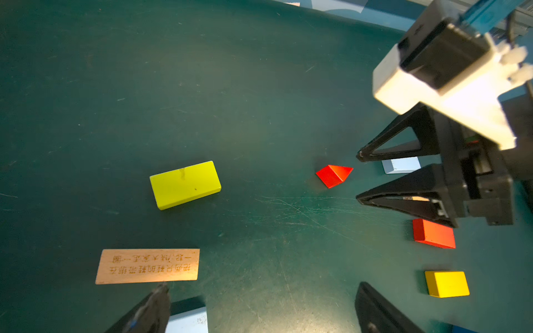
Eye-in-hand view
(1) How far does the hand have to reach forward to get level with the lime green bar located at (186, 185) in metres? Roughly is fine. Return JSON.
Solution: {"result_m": 0.09}
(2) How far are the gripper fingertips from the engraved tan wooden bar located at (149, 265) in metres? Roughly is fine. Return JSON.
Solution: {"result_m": 0.12}
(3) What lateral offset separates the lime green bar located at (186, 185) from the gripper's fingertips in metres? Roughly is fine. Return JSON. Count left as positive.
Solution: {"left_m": 0.08}
